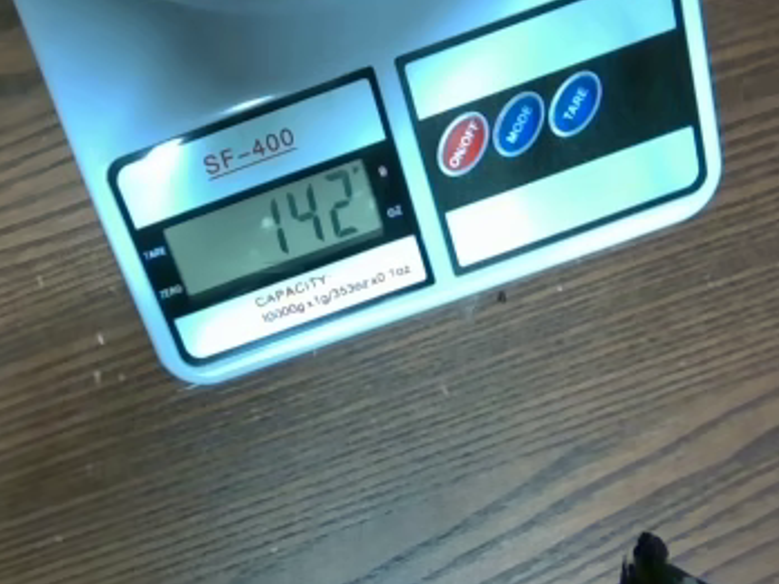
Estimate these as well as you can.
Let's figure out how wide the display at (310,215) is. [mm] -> 19 mm
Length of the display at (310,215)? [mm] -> 52 mm
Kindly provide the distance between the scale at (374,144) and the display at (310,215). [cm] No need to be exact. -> 2 cm
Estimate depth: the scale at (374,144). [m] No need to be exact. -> 0.18 m
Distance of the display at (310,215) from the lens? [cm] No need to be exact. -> 18 cm
